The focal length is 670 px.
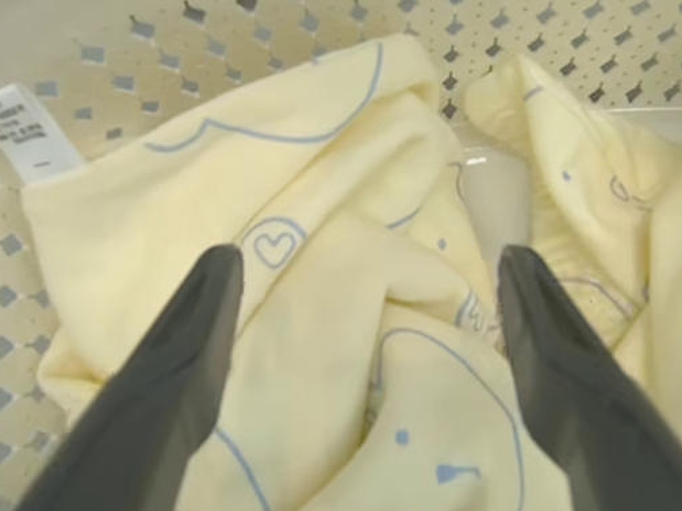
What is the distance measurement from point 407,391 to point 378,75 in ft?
0.242

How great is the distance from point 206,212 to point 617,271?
4.14 inches

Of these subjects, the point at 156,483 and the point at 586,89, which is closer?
the point at 156,483

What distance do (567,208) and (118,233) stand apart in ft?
0.377

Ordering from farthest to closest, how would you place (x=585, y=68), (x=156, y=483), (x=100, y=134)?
(x=585, y=68), (x=100, y=134), (x=156, y=483)

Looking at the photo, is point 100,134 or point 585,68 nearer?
point 100,134

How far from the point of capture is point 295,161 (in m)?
0.154

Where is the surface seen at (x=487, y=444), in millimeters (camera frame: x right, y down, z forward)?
(32, 41, 153)

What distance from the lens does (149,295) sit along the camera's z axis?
0.528 ft

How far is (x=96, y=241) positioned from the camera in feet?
0.523

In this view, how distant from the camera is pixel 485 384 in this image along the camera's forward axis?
0.517 ft

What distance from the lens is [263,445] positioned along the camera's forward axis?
0.158 meters

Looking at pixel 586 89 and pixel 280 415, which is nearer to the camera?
pixel 280 415

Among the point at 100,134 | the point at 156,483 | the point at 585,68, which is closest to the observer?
the point at 156,483

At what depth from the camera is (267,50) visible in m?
0.152

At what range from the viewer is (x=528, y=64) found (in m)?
0.175

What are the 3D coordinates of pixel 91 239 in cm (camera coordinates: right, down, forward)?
(-5.8, -0.4, 15.9)

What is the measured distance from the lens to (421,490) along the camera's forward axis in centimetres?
15.1

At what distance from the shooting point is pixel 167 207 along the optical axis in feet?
0.508

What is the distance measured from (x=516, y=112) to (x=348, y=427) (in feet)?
0.314

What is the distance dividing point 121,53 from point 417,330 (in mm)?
91

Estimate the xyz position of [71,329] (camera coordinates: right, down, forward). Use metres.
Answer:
(-0.065, 0.017, 0.168)

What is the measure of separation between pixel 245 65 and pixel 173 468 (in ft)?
0.328
